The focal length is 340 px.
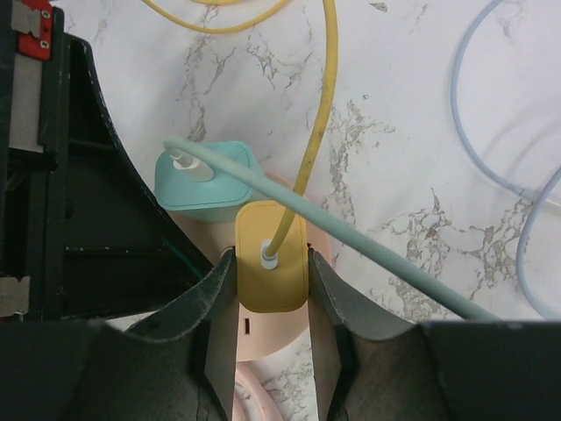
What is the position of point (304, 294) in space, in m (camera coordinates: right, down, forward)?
(0.010, 0.033, 0.136)

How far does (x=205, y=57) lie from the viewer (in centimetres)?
23.2

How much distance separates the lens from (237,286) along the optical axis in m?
0.106

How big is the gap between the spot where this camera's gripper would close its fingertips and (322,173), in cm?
7.8

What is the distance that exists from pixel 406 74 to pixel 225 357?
193 mm

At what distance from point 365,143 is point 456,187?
57 mm

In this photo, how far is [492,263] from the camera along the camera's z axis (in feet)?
0.605

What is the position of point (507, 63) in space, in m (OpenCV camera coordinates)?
(0.135, -0.087, 0.199)

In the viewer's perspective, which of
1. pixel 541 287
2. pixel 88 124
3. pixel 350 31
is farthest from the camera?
pixel 350 31

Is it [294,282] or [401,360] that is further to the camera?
[294,282]

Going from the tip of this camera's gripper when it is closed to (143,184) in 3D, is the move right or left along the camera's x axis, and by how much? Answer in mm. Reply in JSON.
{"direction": "left", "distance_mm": 53}

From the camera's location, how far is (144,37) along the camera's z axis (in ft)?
0.794

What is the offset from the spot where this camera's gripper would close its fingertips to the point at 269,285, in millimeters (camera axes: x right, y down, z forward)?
(-2, 9, -13)

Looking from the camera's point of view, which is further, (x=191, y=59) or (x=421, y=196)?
(x=191, y=59)

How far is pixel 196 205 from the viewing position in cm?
14.6

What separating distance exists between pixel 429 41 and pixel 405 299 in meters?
0.156

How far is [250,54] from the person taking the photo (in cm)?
22.7

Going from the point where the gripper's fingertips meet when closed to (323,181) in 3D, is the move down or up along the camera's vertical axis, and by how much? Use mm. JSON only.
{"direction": "up", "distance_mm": 39}

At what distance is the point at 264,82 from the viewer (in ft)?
0.728

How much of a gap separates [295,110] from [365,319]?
0.539 feet

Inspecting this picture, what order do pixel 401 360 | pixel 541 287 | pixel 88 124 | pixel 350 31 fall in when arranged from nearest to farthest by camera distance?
pixel 401 360 → pixel 88 124 → pixel 541 287 → pixel 350 31

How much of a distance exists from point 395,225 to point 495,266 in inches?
2.21

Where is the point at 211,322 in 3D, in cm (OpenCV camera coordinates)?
(-1.5, 2.5, 7.6)

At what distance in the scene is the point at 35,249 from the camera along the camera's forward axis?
98mm

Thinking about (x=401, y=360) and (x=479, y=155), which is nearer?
(x=401, y=360)

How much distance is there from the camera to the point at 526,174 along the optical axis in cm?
18.9

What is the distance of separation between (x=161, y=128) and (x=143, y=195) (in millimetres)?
104
